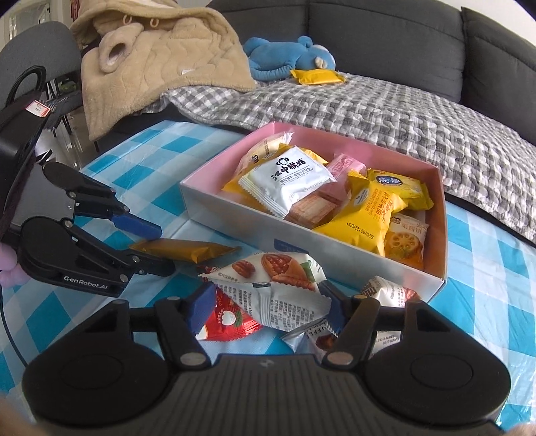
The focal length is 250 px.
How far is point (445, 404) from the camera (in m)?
0.032
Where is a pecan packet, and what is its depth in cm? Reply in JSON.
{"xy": [274, 286], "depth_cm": 13.9}
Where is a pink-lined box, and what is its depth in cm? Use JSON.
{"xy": [350, 265], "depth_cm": 18.1}
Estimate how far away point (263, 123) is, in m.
0.405
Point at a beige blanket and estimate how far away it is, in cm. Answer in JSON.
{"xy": [157, 46], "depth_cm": 58.4}
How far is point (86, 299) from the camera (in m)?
0.191
